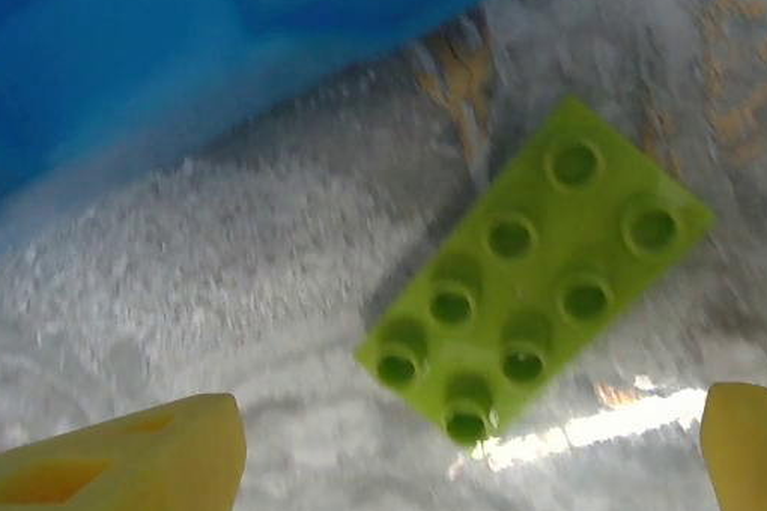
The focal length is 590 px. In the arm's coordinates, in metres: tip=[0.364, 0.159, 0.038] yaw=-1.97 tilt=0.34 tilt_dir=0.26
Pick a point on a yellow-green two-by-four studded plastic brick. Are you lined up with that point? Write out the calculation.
Yellow-green two-by-four studded plastic brick: pixel (536, 269)
Spot straight below the gripper: (485, 380)
Error right in the image ≈ 0.009 m
Error up in the image ≈ 0.021 m
Image right, in the arm's axes = (cos(yaw), sin(yaw)) = (cos(-1.97), sin(-1.97)) = (-0.389, -0.921)
Image up, in the arm's axes = (-sin(yaw), cos(yaw)) = (0.921, -0.389)
Move = error right × image right + error up × image up = 0.009 × (-0.389, -0.921) + 0.021 × (0.921, -0.389) = (0.016, -0.016) m
Target = tip + move = (0.364, 0.159) + (0.016, -0.016) = (0.380, 0.143) m
Distance to move = √(0.016² + (-0.016)²) = 0.023 m
Lined up (within 0.02 m)? 0.023 ≥ 0.02, so no
